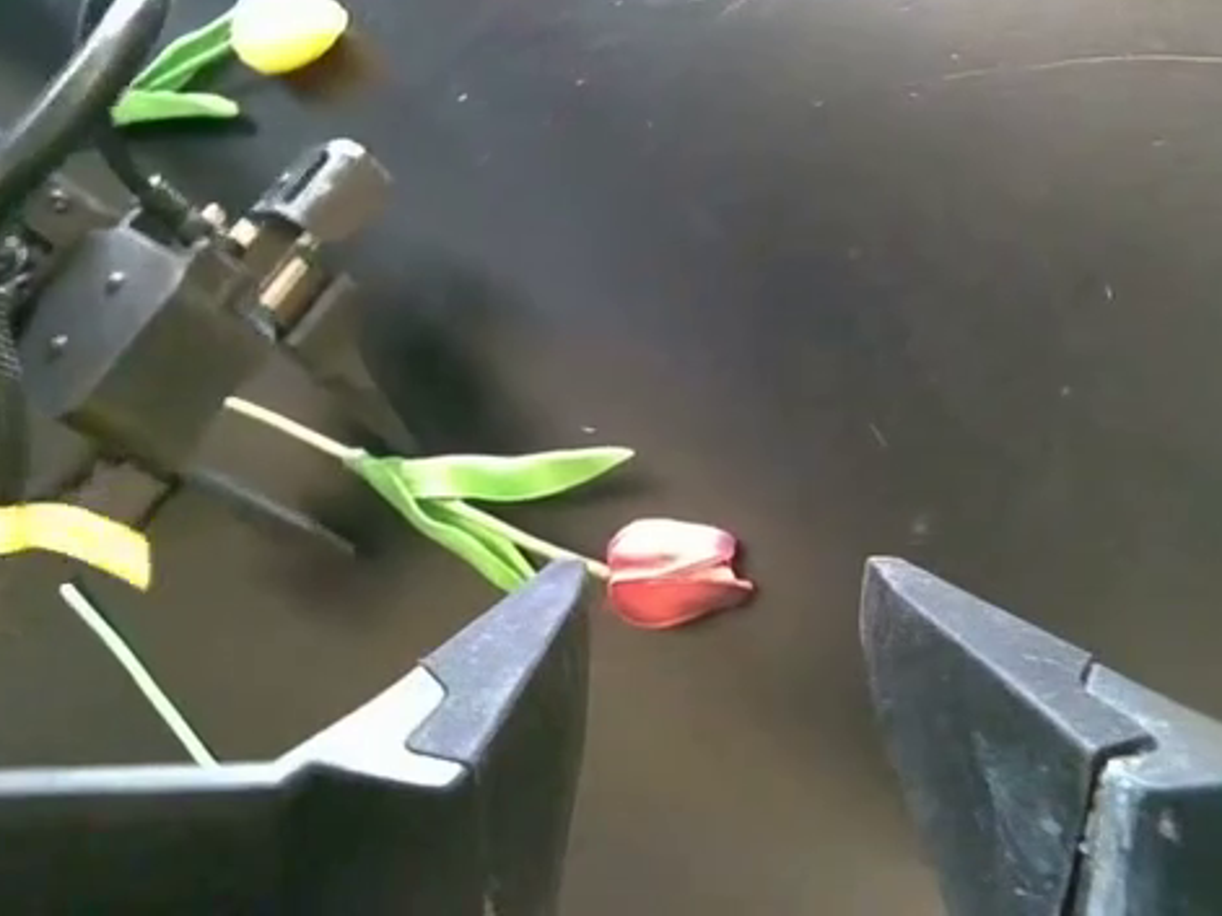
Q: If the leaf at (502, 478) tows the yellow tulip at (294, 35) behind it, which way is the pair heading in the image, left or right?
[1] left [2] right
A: [2]
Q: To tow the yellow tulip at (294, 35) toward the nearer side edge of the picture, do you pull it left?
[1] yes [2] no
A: [1]
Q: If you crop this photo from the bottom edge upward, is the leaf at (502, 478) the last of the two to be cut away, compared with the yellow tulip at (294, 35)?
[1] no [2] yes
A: [1]
